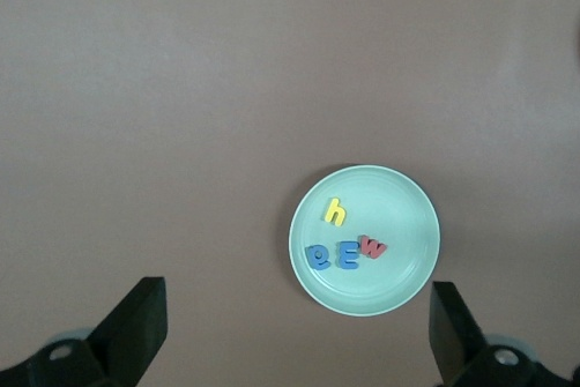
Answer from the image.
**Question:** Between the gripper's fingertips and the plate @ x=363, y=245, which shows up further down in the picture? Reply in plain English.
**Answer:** The gripper's fingertips are further down in the picture.

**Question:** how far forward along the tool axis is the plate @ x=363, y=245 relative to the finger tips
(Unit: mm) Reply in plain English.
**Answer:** Approximately 424 millimeters.

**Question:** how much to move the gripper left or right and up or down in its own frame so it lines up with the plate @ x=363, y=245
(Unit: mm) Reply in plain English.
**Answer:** Shift 58 millimeters right and 124 millimeters down.

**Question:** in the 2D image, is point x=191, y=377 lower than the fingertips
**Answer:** Yes.

